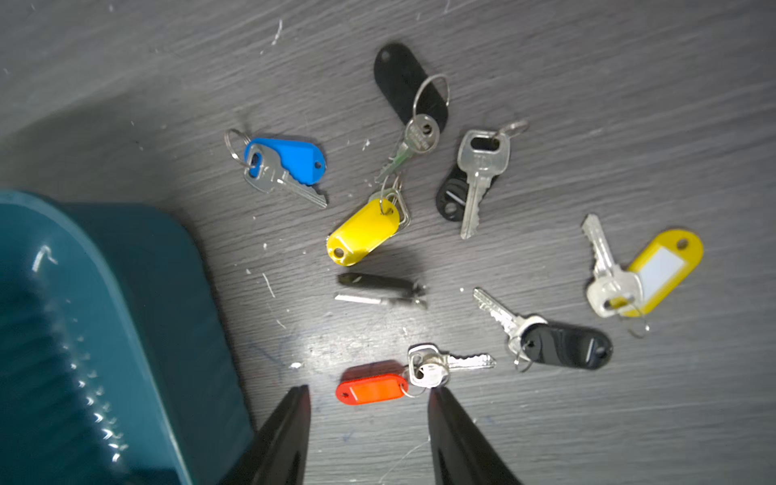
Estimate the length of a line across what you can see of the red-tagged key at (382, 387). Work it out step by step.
True span ≈ 5.0 cm
Edges: (336, 396), (408, 383)
Span in pixels = √((408 − 336)² + (396 − 383)²) = 73 px
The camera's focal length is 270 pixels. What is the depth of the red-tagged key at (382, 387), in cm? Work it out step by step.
Depth = focal length × true span ÷ span in pixels = 270 × 5.0 ÷ 73 = 18.5 cm
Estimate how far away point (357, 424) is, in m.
0.195
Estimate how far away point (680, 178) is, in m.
0.134
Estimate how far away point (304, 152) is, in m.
0.156
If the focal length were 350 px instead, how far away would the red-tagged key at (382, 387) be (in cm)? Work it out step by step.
Depth = focal length × true span ÷ span in pixels = 350 × 5.0 ÷ 73 = 24.0 cm
